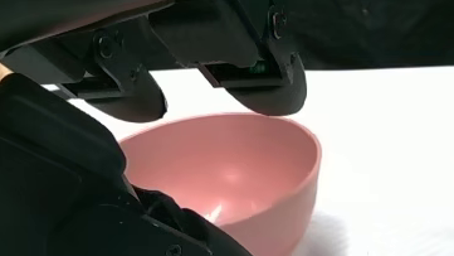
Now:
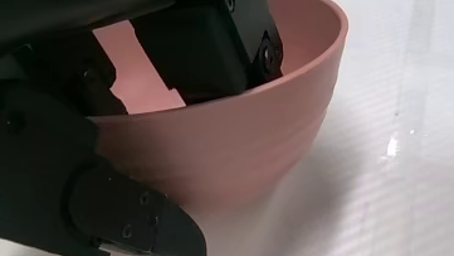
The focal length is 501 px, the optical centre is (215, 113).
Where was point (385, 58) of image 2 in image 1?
[373, 153]
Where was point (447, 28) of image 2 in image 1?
[419, 128]
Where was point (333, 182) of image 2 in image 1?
[341, 240]
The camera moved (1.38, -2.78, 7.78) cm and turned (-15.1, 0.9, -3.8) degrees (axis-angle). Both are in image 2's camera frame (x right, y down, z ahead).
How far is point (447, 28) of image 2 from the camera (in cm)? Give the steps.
Same point in image 1: (419, 128)
Lens distortion: small
Without the rotation = (419, 128) rotated by (15.1, -0.9, 3.8) degrees = (418, 8)
Parallax in x = 418 - 447 = -29 px
Pixels from centre = 418 - 215 = 203 px
Depth = (focal length * move right - pixels from centre * move ahead) / parallax = (501 * 1.38 - 203 * 7.78) / (-29) = (691.38 - 1579.34) / (-29) = -887.96 / (-29) = 30.6 cm
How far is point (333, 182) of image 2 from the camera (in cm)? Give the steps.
Same point in image 1: (341, 240)
Lens distortion: small
Without the rotation = (341, 240) rotated by (15.1, -0.9, 3.8) degrees = (325, 113)
Parallax in y = 113 - 182 = -69 px
Pixels from centre = 113 - 113 = 0 px
Depth = (focal length * move down - pixels from centre * move ahead) / parallax = (501 * (-2.78) - 0 * 7.78) / (-69) = (-1392.78 - 0) / (-69) = -1392.78 / (-69) = 20.2 cm
